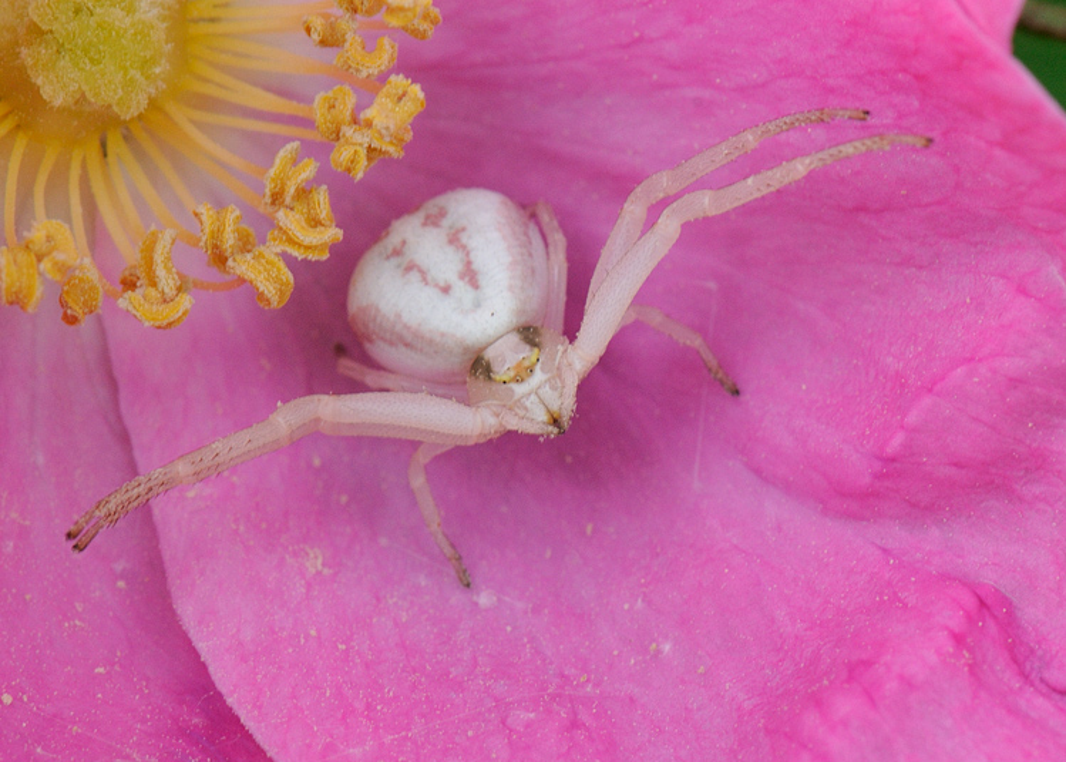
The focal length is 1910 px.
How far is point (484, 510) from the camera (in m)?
0.04
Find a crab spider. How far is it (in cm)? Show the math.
Pixel: (487, 322)
Opposite edges: (74, 543), (921, 137)
Size in the image = √((921 − 74)² + (543 − 137)²) = 939 px
Real size ≈ 2.1 cm
Depth = focal length × real size / size in the image = 1910 × 2.1 / 939 = 4.3 cm
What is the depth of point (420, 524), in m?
0.04
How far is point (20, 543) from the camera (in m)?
0.04
